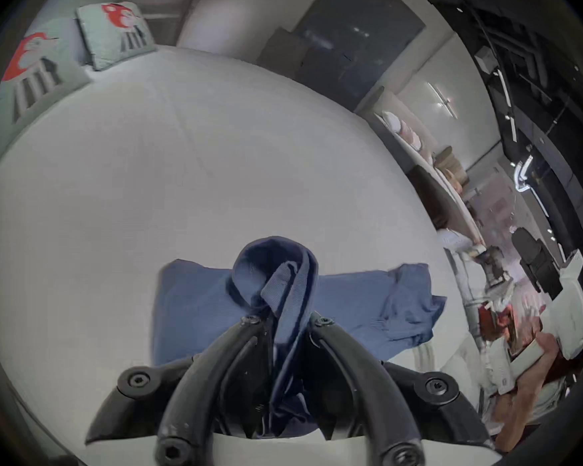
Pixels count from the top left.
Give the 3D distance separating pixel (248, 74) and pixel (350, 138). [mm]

537

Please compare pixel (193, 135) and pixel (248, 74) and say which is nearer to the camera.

pixel (193, 135)

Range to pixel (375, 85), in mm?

2122

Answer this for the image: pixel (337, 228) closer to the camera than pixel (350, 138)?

yes

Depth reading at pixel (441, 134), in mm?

2756

